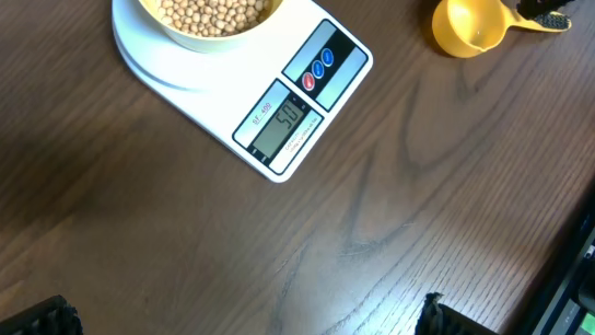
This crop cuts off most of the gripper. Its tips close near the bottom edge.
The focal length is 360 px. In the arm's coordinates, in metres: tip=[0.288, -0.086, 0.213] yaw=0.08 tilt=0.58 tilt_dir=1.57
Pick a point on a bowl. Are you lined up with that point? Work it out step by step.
Bowl: at (201, 44)
Where the gripper would land: (235, 266)
Offset right in the picture ≈ -0.028 m
Offset up in the picture ≈ 0.166 m
Picture right, in the arm's axes = (cos(yaw), sin(yaw)) = (cos(0.08), sin(0.08)) = (0.997, 0.080)
Picture up, in the arm's axes = (-sin(yaw), cos(yaw)) = (-0.080, 0.997)
Move = offset right · picture right + offset up · picture up = -0.028 · (0.997, 0.080) + 0.166 · (-0.080, 0.997) = (-0.041, 0.163) m
New position = tip + move = (0.288, -0.086) + (-0.041, 0.163) = (0.247, 0.077) m
Distance to move = √((-0.041)² + 0.163²) = 0.168 m
Lined up (within 0.02 m)? 0.168 ≥ 0.02, so no
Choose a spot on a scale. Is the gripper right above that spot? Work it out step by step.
Scale: at (263, 92)
Where the gripper would land: (235, 266)
Offset right in the picture ≈ 0.021 m
Offset up in the picture ≈ 0.150 m
Picture right, in the arm's axes = (cos(yaw), sin(yaw)) = (cos(0.08), sin(0.08)) = (0.997, 0.080)
Picture up, in the arm's axes = (-sin(yaw), cos(yaw)) = (-0.080, 0.997)
Move = offset right · picture right + offset up · picture up = 0.021 · (0.997, 0.080) + 0.150 · (-0.080, 0.997) = (0.009, 0.151) m
New position = tip + move = (0.288, -0.086) + (0.009, 0.151) = (0.297, 0.065) m
Distance to move = √(0.009² + 0.151²) = 0.151 m
Lined up (within 0.02 m)? 0.151 ≥ 0.02, so no
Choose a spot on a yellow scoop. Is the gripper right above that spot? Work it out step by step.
Yellow scoop: at (471, 22)
Where the gripper would land: (235, 266)
Offset right in the picture ≈ 0.223 m
Offset up in the picture ≈ 0.232 m
Picture right, in the arm's axes = (cos(yaw), sin(yaw)) = (cos(0.08), sin(0.08)) = (0.997, 0.080)
Picture up, in the arm's axes = (-sin(yaw), cos(yaw)) = (-0.080, 0.997)
Move = offset right · picture right + offset up · picture up = 0.223 · (0.997, 0.080) + 0.232 · (-0.080, 0.997) = (0.204, 0.249) m
New position = tip + move = (0.288, -0.086) + (0.204, 0.249) = (0.492, 0.163) m
Distance to move = √(0.204² + 0.249²) = 0.322 m
Lined up (within 0.02 m)? 0.322 ≥ 0.02, so no
